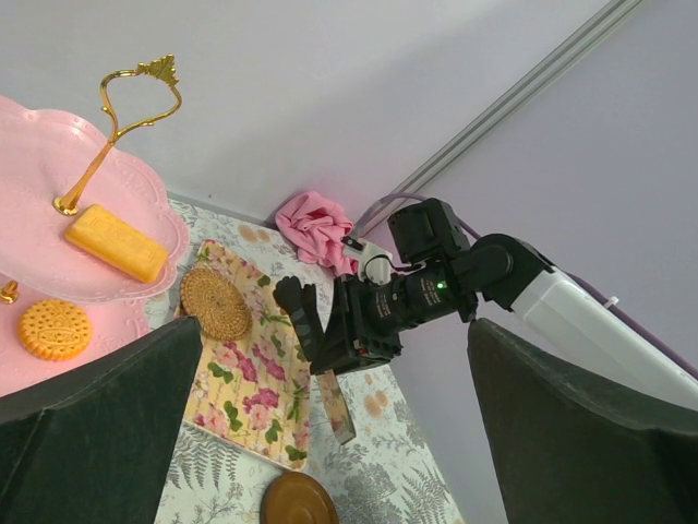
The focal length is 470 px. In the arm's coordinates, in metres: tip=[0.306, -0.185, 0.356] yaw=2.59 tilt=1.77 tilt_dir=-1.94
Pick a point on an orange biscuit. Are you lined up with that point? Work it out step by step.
Orange biscuit: at (55, 326)
Spot straight below the gripper: below the image
Error right in the image ≈ -0.061 m
Error up in the image ≈ 0.137 m
Image right, in the arm's axes = (cos(yaw), sin(yaw)) = (cos(2.59), sin(2.59)) = (-0.852, 0.524)
Image up, in the arm's axes = (-sin(yaw), cos(yaw)) = (-0.524, -0.852)
Move = error right * image right + error up * image up = -0.061 * (-0.852, 0.524) + 0.137 * (-0.524, -0.852) = (-0.020, -0.149) m
New position = tip + move = (0.306, -0.185) + (-0.020, -0.149) = (0.286, -0.334) m
Length of the move = sqrt((-0.020)^2 + (-0.149)^2) = 0.150 m
Lined up (within 0.02 m)? 0.150 >= 0.02, so no
